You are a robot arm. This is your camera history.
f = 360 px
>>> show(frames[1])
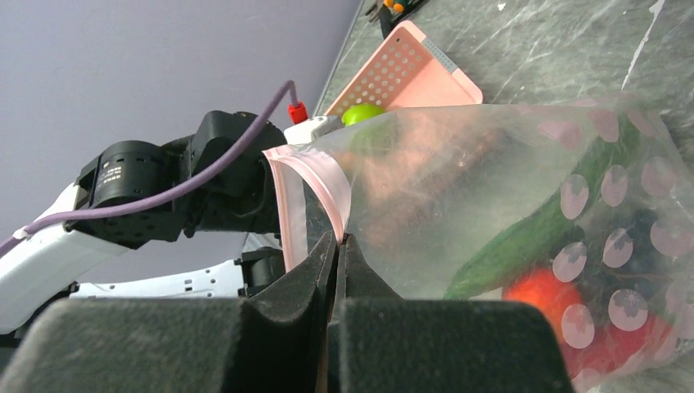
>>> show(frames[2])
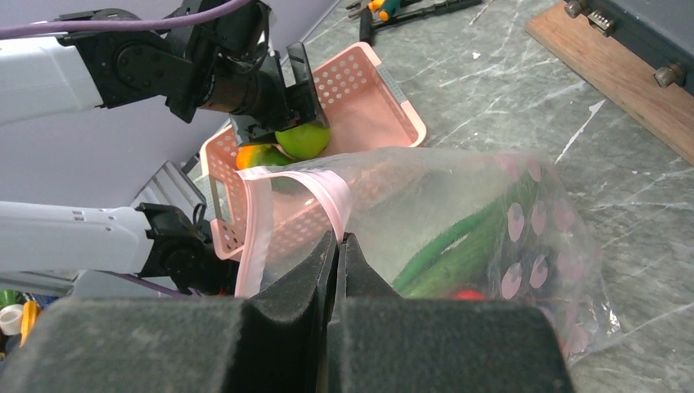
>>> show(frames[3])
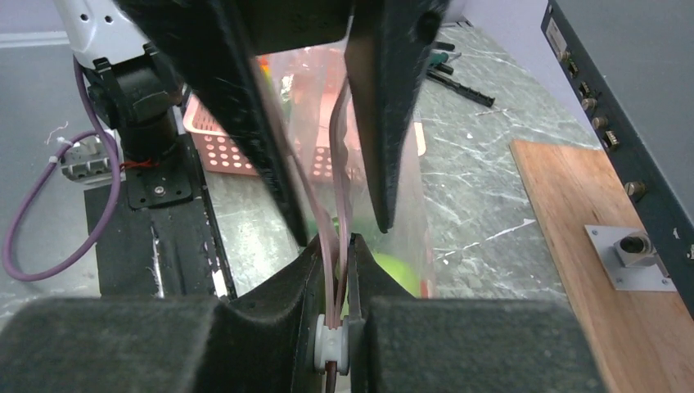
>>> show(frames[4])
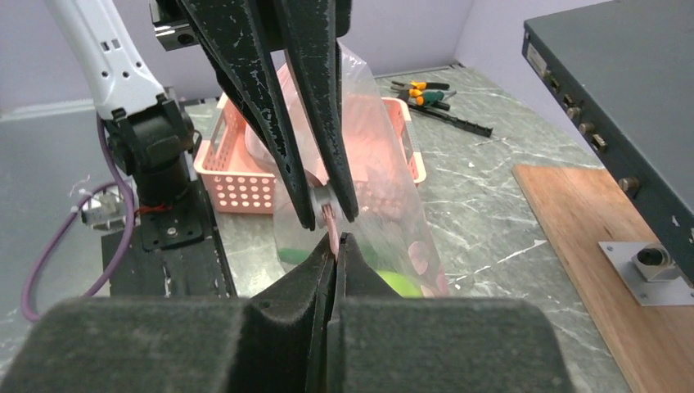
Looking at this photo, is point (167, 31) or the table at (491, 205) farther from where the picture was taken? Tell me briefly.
Probably the table at (491, 205).
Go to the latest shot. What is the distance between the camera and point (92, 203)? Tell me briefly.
18.2 inches.
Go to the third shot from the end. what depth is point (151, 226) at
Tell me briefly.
It's 15.8 inches away.
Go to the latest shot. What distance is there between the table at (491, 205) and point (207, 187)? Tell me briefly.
Approximately 16.6 inches.
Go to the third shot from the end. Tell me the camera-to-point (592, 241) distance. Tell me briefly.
Looks like 14.0 inches.
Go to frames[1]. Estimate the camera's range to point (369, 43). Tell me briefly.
The camera is 26.2 inches from point (369, 43).
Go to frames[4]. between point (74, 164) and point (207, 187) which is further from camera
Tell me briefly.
I'd go with point (74, 164).
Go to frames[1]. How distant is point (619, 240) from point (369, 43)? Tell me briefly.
Around 21.2 inches.
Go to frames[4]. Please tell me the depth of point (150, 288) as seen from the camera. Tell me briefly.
The depth is 15.7 inches.
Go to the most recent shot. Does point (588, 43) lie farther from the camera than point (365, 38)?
Nope.
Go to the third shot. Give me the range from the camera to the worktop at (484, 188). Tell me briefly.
The depth is 21.7 inches.
